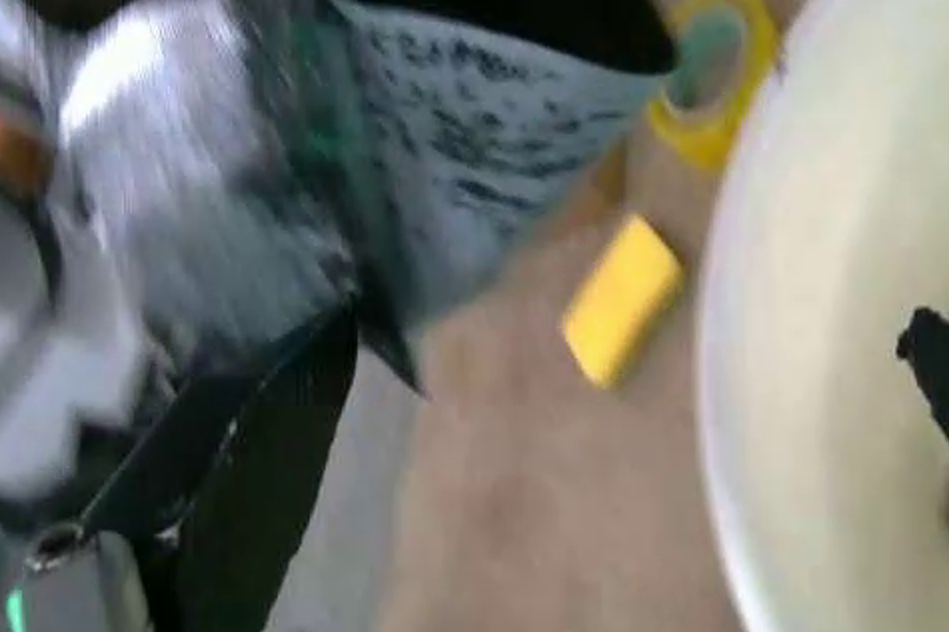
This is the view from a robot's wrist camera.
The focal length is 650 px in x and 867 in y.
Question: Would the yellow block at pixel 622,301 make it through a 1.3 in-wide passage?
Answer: no

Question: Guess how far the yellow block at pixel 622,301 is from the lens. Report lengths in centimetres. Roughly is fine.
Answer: 57 cm

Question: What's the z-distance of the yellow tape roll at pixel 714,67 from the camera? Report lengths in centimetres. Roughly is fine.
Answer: 58 cm

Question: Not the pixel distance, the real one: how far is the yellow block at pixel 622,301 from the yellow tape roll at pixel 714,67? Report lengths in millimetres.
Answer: 177 mm

